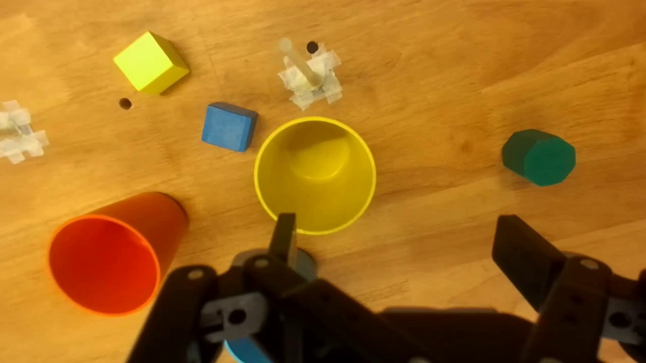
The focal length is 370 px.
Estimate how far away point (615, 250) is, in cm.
34.0
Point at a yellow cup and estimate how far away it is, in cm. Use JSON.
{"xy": [315, 172], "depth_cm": 32.0}
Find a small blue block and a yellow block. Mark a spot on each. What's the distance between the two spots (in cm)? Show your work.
Small blue block: pixel (229, 121), depth ≈ 27.9 cm
Yellow block: pixel (153, 67), depth ≈ 26.9 cm
Offset across the image ≈ 6.5 cm
Depth offset = 27.9 - 26.9 = 1.0 cm
Total distance = sqrt(offset across the image^2 + depth offset^2) = sqrt(6.5^2 + 1.0^2) = 6.6 cm
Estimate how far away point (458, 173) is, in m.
0.320
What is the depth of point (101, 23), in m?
0.288
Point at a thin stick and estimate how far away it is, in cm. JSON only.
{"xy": [313, 77], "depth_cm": 27.9}
